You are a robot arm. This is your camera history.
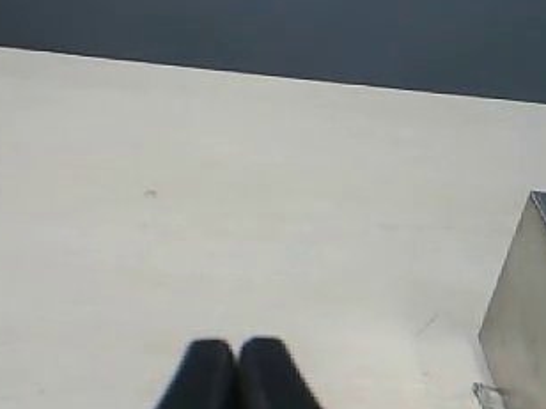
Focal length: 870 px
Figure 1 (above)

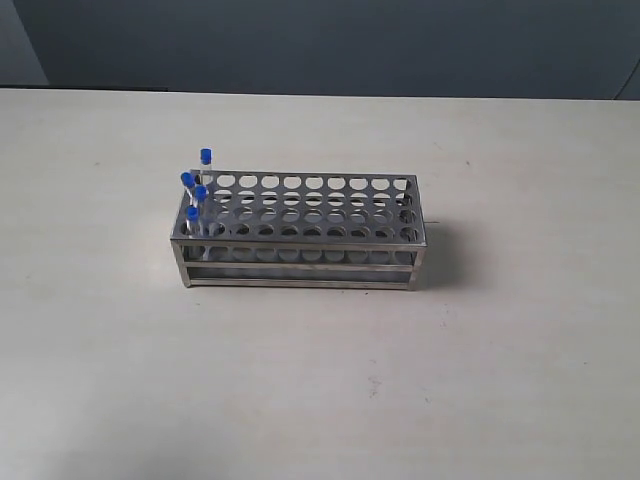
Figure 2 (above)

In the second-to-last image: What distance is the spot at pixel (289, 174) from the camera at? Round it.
59 cm.
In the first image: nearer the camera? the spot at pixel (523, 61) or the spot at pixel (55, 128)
The spot at pixel (55, 128).
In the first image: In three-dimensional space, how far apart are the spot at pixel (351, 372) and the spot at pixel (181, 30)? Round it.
64 cm.
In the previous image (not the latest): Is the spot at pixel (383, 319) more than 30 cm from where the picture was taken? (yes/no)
Yes.
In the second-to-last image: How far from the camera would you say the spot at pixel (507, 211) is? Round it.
59 cm.
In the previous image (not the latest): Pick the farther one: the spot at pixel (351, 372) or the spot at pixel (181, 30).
The spot at pixel (181, 30).
